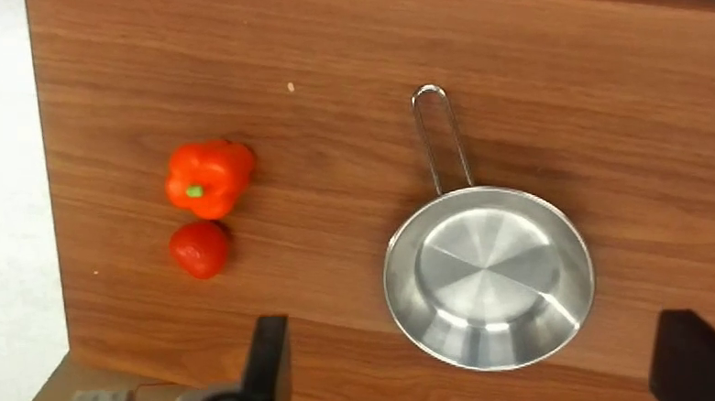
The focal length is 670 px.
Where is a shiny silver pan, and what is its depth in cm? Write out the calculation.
Pixel: (487, 279)
Opposite edges: (391, 314), (518, 191)
Size in pixels = √((518 - 391)² + (314 - 191)²) = 177 px
Actual size ≈ 12.0 cm
Distance from the camera = focal length × actual size / size in pixels = 670 × 12.0 / 177 = 45.4 cm
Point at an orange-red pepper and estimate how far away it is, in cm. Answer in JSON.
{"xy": [208, 176], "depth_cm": 40.8}
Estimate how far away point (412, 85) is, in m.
0.420
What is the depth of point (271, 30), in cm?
42.4
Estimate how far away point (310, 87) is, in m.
0.435
